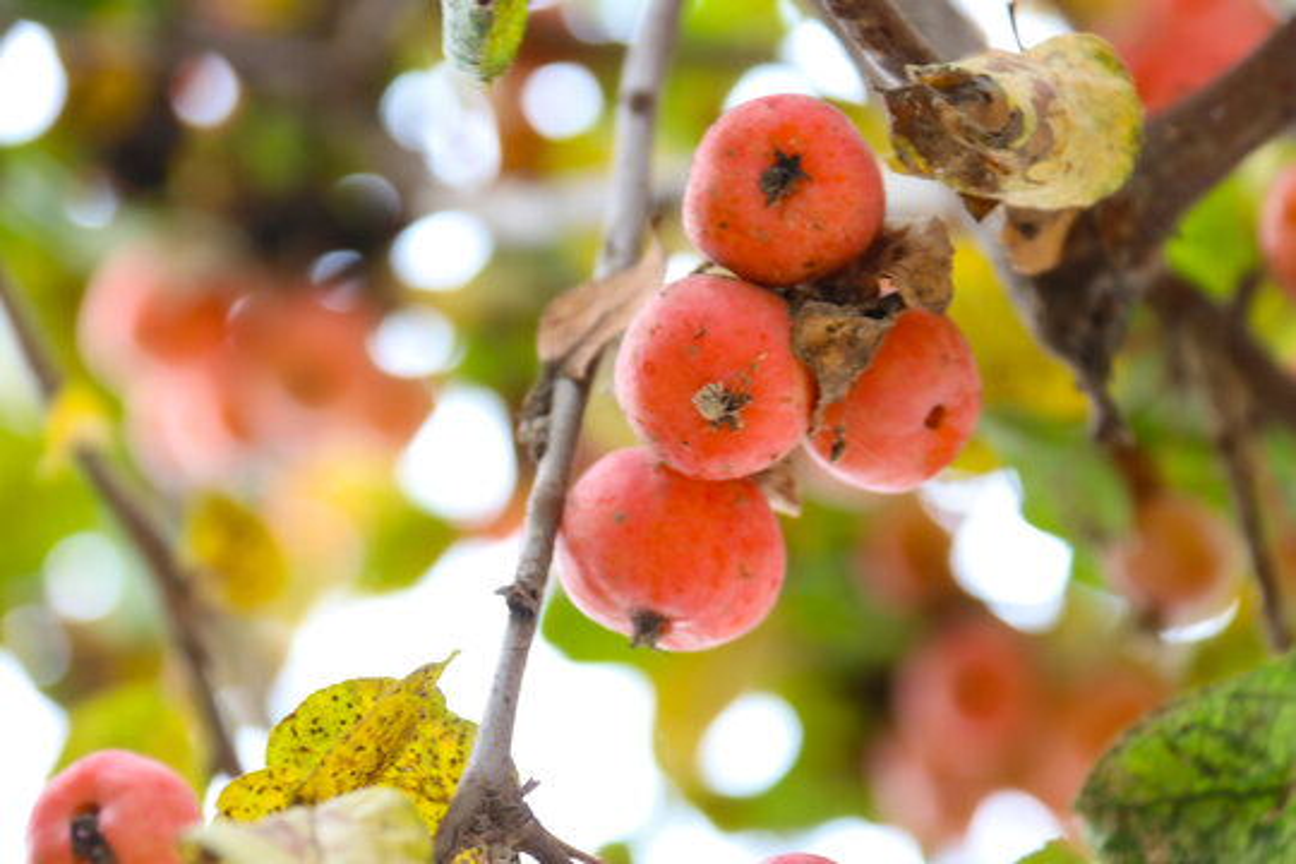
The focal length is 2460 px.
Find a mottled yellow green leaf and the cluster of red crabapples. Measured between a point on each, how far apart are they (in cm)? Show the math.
Mottled yellow green leaf: pixel (1023, 123), depth ~ 32.5 cm
Cluster of red crabapples: pixel (752, 385), depth ~ 33.7 cm
Difference in the image plane ~ 4.9 cm
Depth difference = 33.7 - 32.5 = 1.2 cm
Total distance = sqrt(difference in the image plane**2 + depth difference**2) = sqrt(4.9**2 + 1.2**2) = 5.0 cm
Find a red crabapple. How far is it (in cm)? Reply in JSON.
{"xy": [668, 553], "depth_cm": 34.7}
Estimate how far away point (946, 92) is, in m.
0.327
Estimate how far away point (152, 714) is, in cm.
49.6
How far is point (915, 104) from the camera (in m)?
0.328
